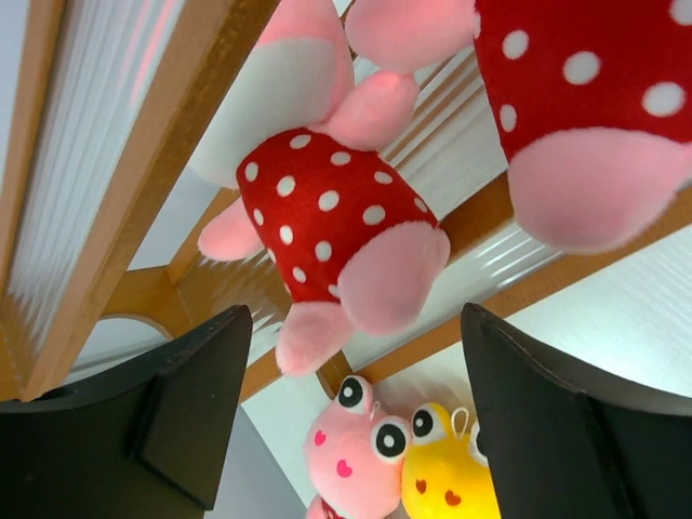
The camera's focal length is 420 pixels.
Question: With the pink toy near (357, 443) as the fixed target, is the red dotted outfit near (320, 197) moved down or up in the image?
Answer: Down

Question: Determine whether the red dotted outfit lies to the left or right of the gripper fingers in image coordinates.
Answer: Left

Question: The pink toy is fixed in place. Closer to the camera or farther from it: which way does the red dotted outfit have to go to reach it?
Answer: Farther

